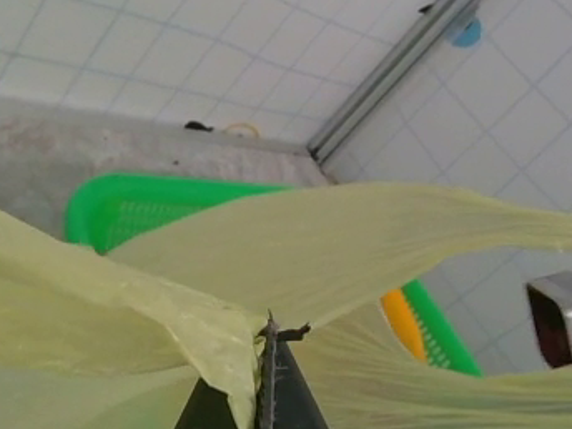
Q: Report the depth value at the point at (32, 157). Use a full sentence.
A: The point at (32, 157) has a depth from the camera of 22.7 inches.
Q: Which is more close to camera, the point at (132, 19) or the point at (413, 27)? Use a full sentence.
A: From the camera's viewpoint, the closer of the point at (132, 19) and the point at (413, 27) is the point at (132, 19).
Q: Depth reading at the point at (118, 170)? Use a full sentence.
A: In camera coordinates, the point at (118, 170) has a depth of 25.4 inches.
